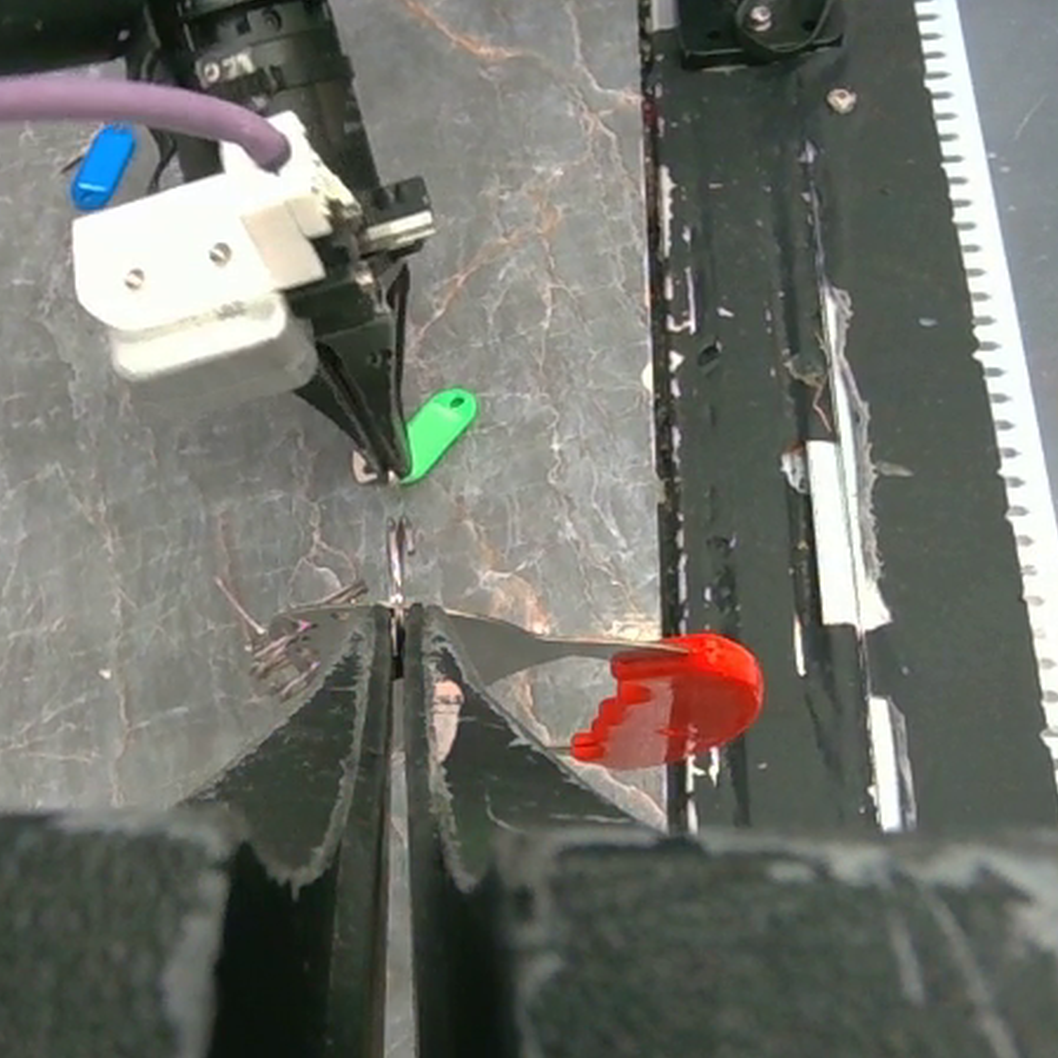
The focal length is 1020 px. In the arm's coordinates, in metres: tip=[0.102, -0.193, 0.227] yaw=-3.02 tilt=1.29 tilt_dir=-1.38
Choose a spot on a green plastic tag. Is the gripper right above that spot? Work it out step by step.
Green plastic tag: pixel (441, 425)
Where the gripper would land: (545, 800)
Offset right in the picture ≈ -0.032 m
Offset up in the picture ≈ 0.143 m
Picture right, in the arm's axes = (cos(yaw), sin(yaw)) = (cos(-3.02), sin(-3.02)) = (-0.993, -0.121)
Picture up, in the arm's axes = (-sin(yaw), cos(yaw)) = (0.121, -0.993)
Move = offset right × picture right + offset up × picture up = -0.032 × (-0.993, -0.121) + 0.143 × (0.121, -0.993) = (0.049, -0.138) m
New position = tip + move = (0.102, -0.193) + (0.049, -0.138) = (0.151, -0.331) m
Distance to move = √(0.049² + (-0.138)²) = 0.146 m
Lined up (within 0.02 m)? 0.146 ≥ 0.02, so no
